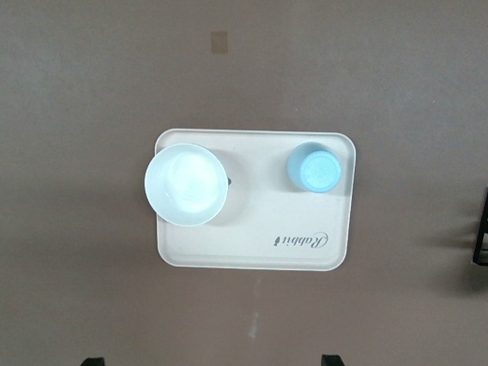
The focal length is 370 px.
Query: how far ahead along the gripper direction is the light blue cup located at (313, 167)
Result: about 32.7 centimeters
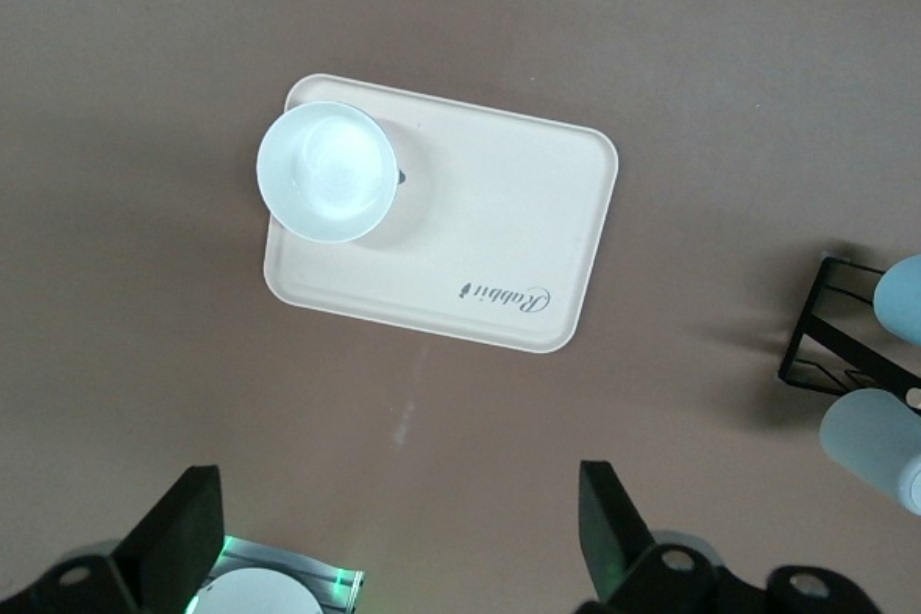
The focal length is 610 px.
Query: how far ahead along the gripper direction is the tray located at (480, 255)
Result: about 41.6 centimeters
